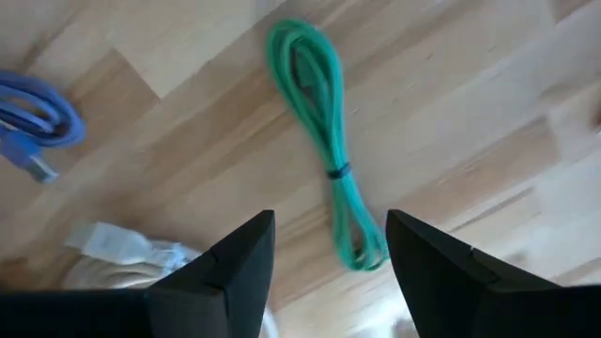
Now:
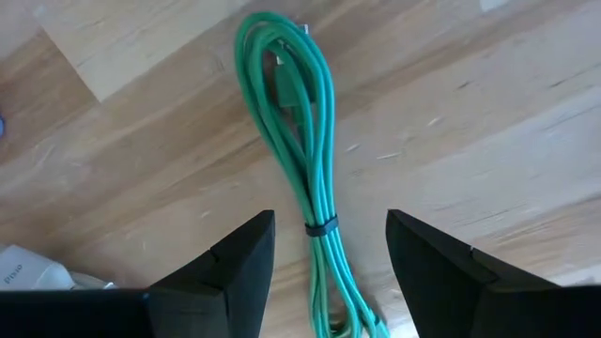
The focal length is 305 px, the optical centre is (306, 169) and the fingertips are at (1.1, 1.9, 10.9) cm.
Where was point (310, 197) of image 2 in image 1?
[330, 150]
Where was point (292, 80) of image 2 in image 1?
[311, 66]
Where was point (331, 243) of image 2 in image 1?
[347, 183]
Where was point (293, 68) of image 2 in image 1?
[311, 58]
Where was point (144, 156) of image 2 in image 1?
[199, 135]
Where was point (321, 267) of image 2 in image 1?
[342, 202]
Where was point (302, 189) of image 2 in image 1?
[324, 145]
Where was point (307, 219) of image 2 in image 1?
[328, 167]
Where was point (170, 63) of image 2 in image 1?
[216, 61]
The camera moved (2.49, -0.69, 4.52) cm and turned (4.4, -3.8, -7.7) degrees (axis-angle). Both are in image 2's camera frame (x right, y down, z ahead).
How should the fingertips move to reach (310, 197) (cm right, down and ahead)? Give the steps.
Match in image 1: (330, 150)
Lens distortion: small
Corrected for the turn = (330, 150) rotated by (-4.4, 3.8, 7.7) degrees = (351, 178)
Disparity in x = 351 - 310 = 41 px
Pixels from centre = 351 - 306 = 45 px
Depth = (focal length * move right - pixels from centre * move ahead) / disparity = (305 * 2.49 - 45 * 4.52) / 41 = (759.45 - 203.4) / 41 = 556.05 / 41 = 13.6 cm
Right of the camera = (x - centre x) * depth / focal length = (310 - 306) * 13.6 / 305 = 0.2 cm
Down from the camera = (y - centre y) * depth / focal length = (197 - 169) * 13.6 / 305 = 1.2 cm
From the fingertips = (right, down, depth) - fingertips = (0.2, 1.2, 13.6) - (1.1, 1.9, 10.9) = (-0.9, -0.7, 2.7) cm
Would the fingertips close on that exact spot? no
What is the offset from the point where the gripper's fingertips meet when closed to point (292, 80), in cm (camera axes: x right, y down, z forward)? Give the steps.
Match in image 1: (311, 66)
Lens distortion: small
Corrected for the turn = (311, 66) rotated by (-4.4, 3.8, 7.7) degrees = (343, 94)
Disparity in x = 343 - 292 = 51 px
Pixels from centre = 343 - 306 = 37 px
Depth = (focal length * move right - pixels from centre * move ahead) / disparity = (305 * 2.49 - 37 * 4.52) / 51 = (759.45 - 167.24) / 51 = 592.21 / 51 = 11.6 cm
Right of the camera = (x - centre x) * depth / focal length = (292 - 306) * 11.6 / 305 = -0.5 cm
Down from the camera = (y - centre y) * depth / focal length = (80 - 169) * 11.6 / 305 = -3.4 cm
From the fingertips = (right, down, depth) - fingertips = (-0.5, -3.4, 11.6) - (1.1, 1.9, 10.9) = (-1.6, -5.3, 0.7) cm
Would the fingertips close on that exact spot? no
